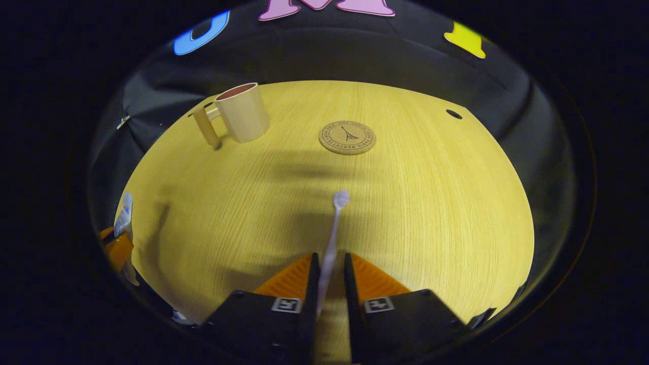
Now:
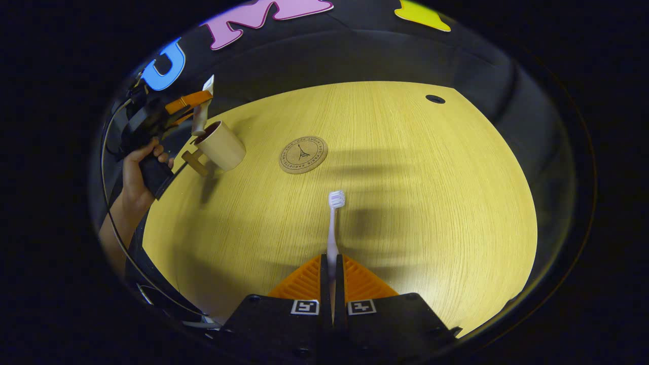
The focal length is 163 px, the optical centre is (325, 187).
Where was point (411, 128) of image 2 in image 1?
[442, 134]
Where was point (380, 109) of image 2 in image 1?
[412, 113]
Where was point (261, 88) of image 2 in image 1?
[286, 70]
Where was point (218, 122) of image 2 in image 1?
[251, 85]
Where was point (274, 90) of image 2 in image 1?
[299, 75]
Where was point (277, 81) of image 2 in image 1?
[306, 66]
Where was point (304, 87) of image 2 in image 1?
[331, 79]
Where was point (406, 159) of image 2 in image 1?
[446, 158]
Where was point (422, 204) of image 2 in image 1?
[464, 198]
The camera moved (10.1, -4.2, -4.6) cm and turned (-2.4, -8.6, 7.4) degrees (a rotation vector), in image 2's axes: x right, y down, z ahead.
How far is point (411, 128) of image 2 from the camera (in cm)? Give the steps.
Same point in image 1: (442, 134)
Lens distortion: too large to triangulate
Depth ≈ 26.9 cm
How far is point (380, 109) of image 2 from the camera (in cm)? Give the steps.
Same point in image 1: (412, 113)
Lens distortion: too large to triangulate
Depth ≈ 31.9 cm
